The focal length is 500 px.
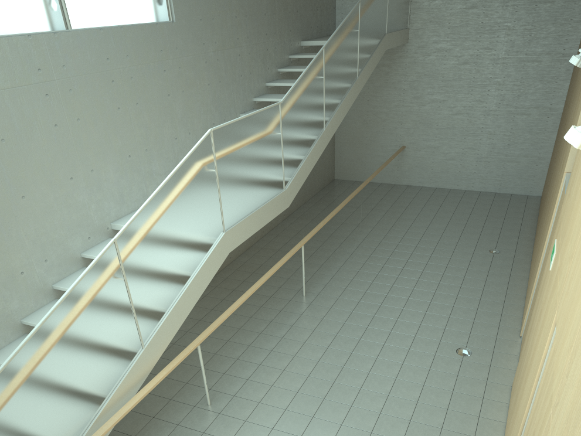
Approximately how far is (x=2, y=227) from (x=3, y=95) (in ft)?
3.72

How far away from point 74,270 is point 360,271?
14.4ft

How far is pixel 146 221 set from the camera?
171 inches

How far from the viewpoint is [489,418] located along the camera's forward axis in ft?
15.8

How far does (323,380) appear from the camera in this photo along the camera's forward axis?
5.53 metres

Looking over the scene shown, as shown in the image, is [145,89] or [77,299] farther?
[145,89]

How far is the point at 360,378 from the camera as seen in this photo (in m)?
5.54

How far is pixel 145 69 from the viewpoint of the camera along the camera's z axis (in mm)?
6611

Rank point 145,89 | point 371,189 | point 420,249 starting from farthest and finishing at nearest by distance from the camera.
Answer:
point 371,189
point 420,249
point 145,89

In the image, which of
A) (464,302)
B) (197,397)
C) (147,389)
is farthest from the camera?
(464,302)

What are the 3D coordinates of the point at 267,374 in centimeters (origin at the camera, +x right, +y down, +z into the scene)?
(-27, 181, 569)

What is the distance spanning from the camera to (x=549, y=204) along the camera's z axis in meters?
6.91

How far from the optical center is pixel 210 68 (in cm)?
785

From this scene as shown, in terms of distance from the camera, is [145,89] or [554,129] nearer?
[145,89]

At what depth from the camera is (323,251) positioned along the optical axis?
9.01m

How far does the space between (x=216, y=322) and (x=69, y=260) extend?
1.76m

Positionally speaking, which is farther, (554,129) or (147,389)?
(554,129)

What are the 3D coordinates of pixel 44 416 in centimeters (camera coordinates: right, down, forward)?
(-178, 139, 336)

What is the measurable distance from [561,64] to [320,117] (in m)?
5.60

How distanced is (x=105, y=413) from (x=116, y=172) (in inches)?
123

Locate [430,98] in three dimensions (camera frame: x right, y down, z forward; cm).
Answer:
(295, -239, 1165)

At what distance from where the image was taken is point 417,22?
37.3 ft

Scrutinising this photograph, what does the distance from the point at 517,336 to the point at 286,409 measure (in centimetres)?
322
